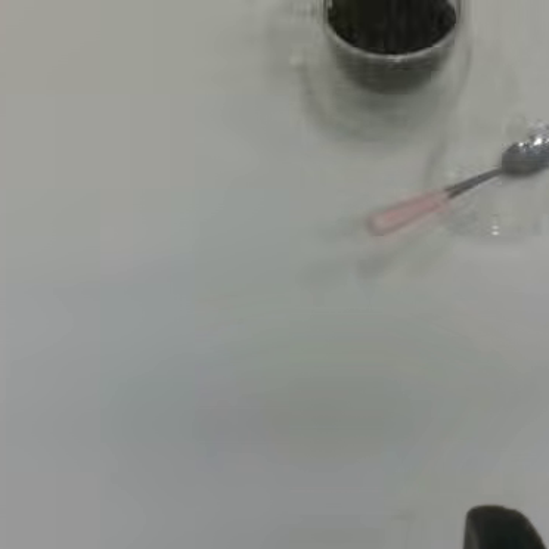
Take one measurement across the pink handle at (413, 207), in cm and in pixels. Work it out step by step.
Real size ≈ 5.2 cm
Edges: (370, 229), (445, 192)
Apparent size = sqrt((445 - 370)^2 + (229 - 192)^2) = 84 px
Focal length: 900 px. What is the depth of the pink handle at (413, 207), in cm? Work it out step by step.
Depth = focal length * real size / apparent size = 900 * 5.2 / 84 = 55.7 cm
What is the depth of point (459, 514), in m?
0.473
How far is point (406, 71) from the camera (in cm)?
54.8
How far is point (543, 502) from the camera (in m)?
0.474
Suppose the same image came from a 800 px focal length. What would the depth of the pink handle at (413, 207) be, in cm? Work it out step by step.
Depth = focal length * real size / apparent size = 800 * 5.2 / 84 = 49.5 cm
